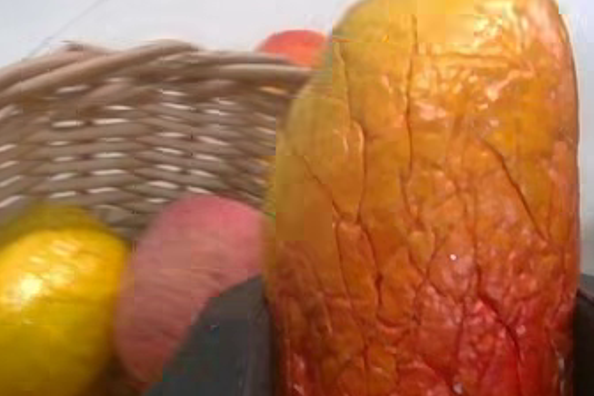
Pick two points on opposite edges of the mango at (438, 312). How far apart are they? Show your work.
Physical size ~ 3.5 cm
Edges: (273, 312), (573, 312)
Apparent size = 573 - 273 = 300 px
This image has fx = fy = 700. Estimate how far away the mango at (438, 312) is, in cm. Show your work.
Depth = focal length * physical size / apparent size = 700 * 3.5 / 300 = 8.2 cm
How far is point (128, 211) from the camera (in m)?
0.236
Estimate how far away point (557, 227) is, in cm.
8.1
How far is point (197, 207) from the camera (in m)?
0.218
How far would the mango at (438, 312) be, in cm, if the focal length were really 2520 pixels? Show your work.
Depth = focal length * physical size / apparent size = 2520 * 3.5 / 300 = 29.4 cm
